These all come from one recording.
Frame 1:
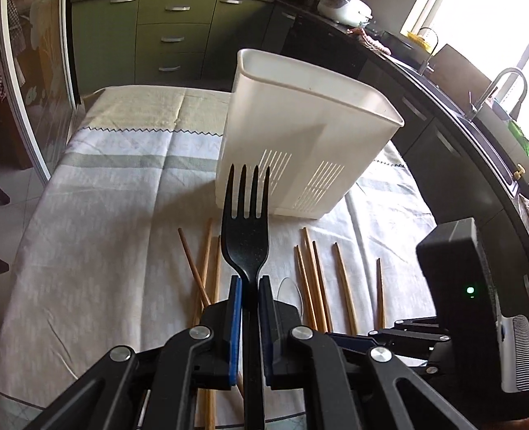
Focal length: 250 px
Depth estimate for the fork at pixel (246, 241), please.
Approx. 5.4 inches
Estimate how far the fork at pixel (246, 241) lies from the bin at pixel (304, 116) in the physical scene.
Approx. 4.0 inches
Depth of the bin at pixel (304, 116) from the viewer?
Approx. 6.9 inches
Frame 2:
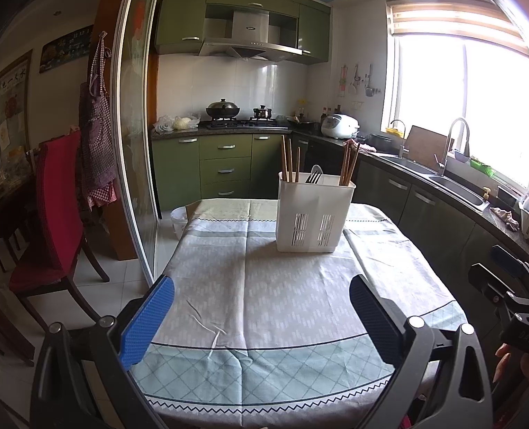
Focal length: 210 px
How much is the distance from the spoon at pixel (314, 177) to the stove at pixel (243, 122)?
Approx. 66.4 inches
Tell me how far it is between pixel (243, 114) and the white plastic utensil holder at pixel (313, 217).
Approx. 83.6 inches
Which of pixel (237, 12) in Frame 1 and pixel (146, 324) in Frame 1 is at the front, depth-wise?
Pixel (146, 324) in Frame 1
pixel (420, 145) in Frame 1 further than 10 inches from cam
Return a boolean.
True
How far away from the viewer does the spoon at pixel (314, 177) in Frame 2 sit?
Approx. 16.3 inches
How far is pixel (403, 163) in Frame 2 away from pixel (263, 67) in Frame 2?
Approx. 70.2 inches
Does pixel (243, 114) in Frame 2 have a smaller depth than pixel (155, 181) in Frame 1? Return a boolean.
False
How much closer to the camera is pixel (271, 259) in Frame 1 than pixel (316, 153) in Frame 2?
53.3 inches
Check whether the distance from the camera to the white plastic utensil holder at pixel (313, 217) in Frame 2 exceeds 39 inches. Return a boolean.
False
